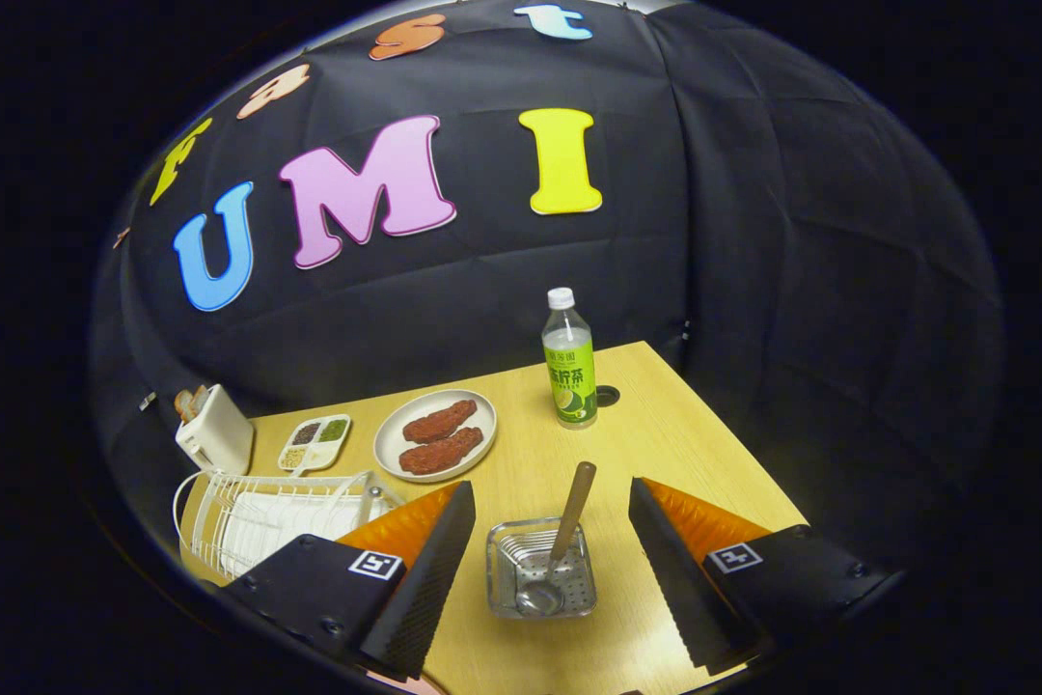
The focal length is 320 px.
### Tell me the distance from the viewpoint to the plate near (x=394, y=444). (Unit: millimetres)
427 mm

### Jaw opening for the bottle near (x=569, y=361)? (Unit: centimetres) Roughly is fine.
6 cm

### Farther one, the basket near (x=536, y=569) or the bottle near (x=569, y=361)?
the bottle

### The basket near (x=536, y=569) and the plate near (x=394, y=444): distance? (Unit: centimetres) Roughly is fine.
32 cm

